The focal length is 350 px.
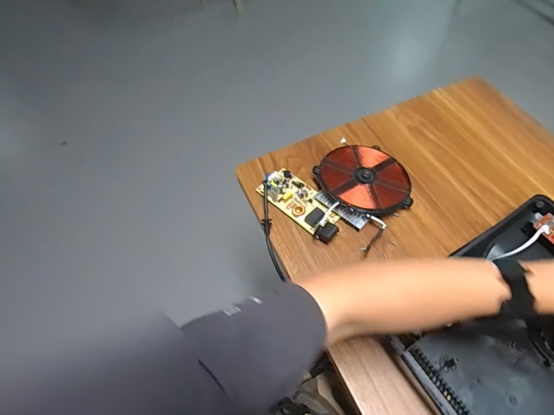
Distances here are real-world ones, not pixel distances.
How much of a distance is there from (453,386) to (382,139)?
1.460 feet

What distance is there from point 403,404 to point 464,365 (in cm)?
9.1

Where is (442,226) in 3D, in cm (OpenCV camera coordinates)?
(27.2, 3.1, 54.6)

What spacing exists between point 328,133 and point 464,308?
0.45 m

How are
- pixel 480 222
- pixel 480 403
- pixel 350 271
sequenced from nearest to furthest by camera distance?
pixel 350 271, pixel 480 403, pixel 480 222

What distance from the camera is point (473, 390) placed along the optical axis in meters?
0.40

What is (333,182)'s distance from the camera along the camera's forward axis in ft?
1.89

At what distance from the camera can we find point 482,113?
2.263ft

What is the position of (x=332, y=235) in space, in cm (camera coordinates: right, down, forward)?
(8.8, 4.4, 53.9)

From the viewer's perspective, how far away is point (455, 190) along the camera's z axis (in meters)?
0.59

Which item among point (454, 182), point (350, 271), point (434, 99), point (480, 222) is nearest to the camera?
point (350, 271)

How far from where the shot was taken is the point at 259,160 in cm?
64.8

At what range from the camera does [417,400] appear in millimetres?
420

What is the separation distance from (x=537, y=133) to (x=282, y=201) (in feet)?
1.76

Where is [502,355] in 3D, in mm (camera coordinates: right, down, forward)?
(290, 190, 420)

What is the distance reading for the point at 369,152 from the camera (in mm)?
624

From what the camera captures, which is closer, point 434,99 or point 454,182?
point 454,182

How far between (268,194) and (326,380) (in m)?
0.34

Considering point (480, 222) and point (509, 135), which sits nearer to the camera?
point (480, 222)

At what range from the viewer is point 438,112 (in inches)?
27.21

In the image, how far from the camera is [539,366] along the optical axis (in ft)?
1.34

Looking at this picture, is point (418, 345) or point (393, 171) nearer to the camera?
point (418, 345)

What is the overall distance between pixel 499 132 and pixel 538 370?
45.1 centimetres
